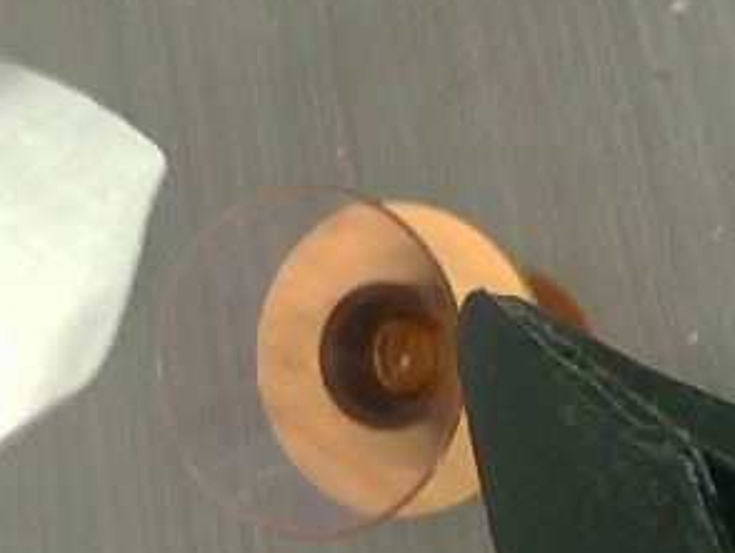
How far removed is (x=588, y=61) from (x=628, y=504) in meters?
0.44

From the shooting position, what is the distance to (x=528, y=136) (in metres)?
0.52

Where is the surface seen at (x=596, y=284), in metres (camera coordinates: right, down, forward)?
(0.109, 0.002, 0.499)

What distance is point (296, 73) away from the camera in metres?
0.58

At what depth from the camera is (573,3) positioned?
1.685ft

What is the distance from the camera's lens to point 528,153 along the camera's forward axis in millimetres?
519

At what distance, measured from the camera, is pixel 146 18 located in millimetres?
642

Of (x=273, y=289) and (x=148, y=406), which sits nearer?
(x=273, y=289)

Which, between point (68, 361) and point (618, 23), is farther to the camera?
point (618, 23)

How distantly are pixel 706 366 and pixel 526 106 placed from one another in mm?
153

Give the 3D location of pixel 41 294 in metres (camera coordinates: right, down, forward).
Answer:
(-0.058, 0.003, 0.168)

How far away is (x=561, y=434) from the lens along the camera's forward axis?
115mm

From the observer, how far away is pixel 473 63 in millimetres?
535

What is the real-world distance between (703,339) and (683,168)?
0.08 meters

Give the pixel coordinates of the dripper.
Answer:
(351,366)

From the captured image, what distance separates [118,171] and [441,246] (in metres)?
0.22

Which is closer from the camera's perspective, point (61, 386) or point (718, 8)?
point (61, 386)

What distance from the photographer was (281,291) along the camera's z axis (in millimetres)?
415
